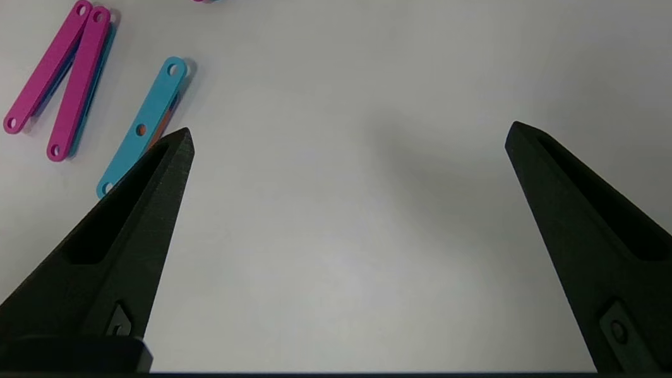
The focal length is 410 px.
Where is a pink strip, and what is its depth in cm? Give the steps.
Position in the image: (80, 79)
Endpoints: (55, 161), (103, 7)
Size in the image = √((103 − 55)² + (161 − 7)²) = 161 px
Actual size ≈ 12.9 cm
Depth = focal length × actual size ÷ size in the image = 410 × 12.9 ÷ 161 = 32.9 cm
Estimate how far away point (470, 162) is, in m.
0.242
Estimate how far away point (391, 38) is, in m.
0.267
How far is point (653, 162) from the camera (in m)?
0.216
